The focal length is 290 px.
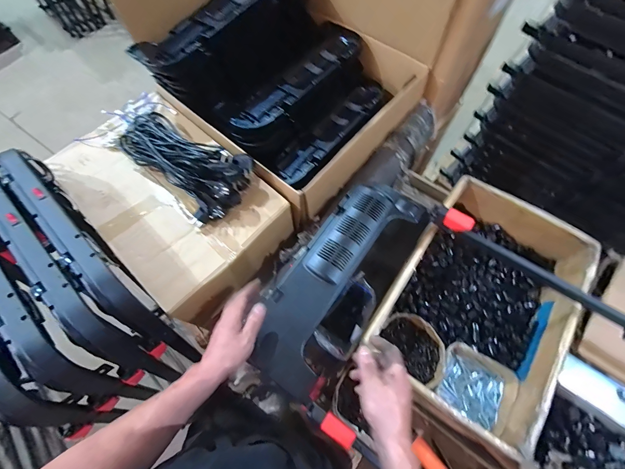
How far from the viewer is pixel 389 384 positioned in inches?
16.56

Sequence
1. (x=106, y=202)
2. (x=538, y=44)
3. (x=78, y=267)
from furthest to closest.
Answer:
1. (x=538, y=44)
2. (x=106, y=202)
3. (x=78, y=267)

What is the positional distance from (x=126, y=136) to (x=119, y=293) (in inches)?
15.49

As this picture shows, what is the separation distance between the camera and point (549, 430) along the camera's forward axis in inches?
25.68

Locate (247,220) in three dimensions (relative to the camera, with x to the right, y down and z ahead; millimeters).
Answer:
(-144, -30, 645)

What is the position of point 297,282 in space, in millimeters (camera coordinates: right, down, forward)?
(-31, 100, 604)

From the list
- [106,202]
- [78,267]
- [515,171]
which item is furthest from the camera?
[515,171]

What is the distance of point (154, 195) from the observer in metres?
0.685

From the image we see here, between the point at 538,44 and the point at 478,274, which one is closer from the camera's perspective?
the point at 478,274

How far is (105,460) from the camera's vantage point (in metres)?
0.378

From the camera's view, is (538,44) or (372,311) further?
(538,44)

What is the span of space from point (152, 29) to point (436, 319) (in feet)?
4.105

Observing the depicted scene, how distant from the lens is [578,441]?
2.084 feet

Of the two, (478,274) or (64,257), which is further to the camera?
(478,274)

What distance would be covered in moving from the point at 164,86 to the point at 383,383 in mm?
843

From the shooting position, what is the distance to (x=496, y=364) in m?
0.663

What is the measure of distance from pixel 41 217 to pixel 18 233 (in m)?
0.045

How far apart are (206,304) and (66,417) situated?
0.292m

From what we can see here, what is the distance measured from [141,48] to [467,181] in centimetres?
86.6

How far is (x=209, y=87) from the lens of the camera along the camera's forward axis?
78.5 cm

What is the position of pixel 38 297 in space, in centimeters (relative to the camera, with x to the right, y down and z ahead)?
(-43.6, 9.9, 46.2)

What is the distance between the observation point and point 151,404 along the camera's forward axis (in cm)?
42.9

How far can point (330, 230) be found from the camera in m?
0.638
